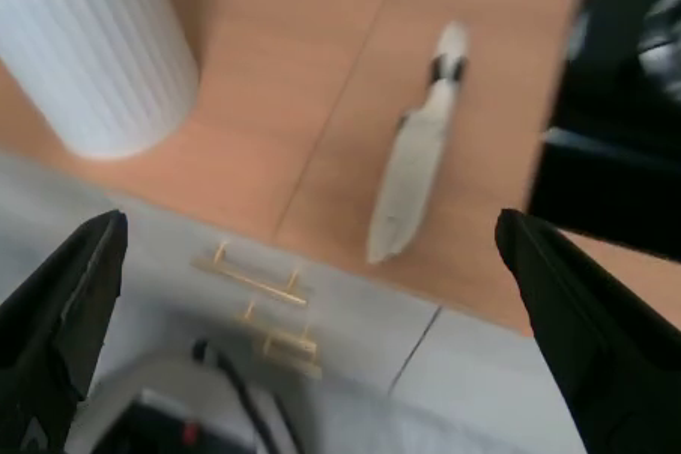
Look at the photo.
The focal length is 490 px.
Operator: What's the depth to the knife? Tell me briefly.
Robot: The camera sees the knife at a depth of 0.427 m.
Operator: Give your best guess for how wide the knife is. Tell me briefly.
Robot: The physical width of the knife comes out to 0.042 m.
